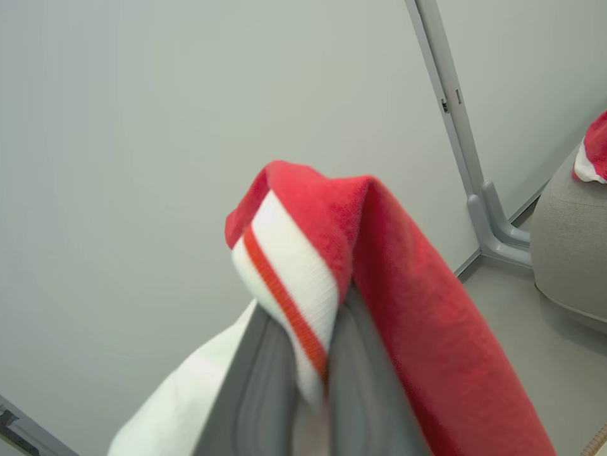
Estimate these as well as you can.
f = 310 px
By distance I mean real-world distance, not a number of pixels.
| est. distance point x=515, y=140 to point x=135, y=355 | 963 millimetres |
| point x=463, y=103 ↔ point x=41, y=419 distance | 952 millimetres |
| estimated depth of point x=515, y=140 | 794 millimetres |
| point x=135, y=355 observed depth | 463 millimetres |
| point x=449, y=254 depth (from camera) | 759 millimetres |
| d(point x=303, y=154, point x=590, y=151) | 441 millimetres |
| farthest of point x=463, y=103 and point x=590, y=151 | Point x=463, y=103 |
| lens-to-point x=303, y=154 distance | 532 millimetres |
